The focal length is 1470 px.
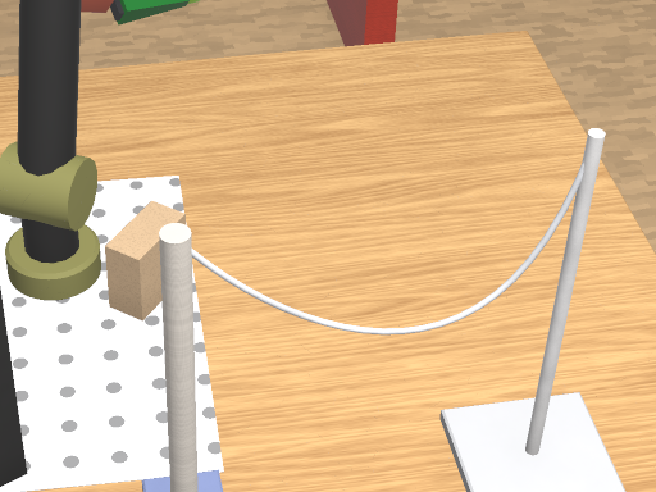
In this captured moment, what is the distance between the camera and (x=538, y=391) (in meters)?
1.22

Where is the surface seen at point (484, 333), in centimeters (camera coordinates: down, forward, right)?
(8.4, 140.2, 15.0)

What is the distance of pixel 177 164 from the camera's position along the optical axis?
1580mm

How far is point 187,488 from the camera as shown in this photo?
119.4 centimetres

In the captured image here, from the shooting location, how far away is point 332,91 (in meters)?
1.70

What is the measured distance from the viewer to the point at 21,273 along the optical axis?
1.39 metres

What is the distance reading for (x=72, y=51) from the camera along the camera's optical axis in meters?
1.30

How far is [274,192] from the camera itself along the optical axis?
5.086ft

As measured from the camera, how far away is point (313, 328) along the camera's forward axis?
1397mm

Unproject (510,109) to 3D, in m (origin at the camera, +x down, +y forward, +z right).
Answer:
(-0.156, 1.682, 0.208)

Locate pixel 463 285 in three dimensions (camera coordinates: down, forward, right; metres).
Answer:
(0.039, 1.453, 0.134)

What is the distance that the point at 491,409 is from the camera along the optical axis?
1.31m
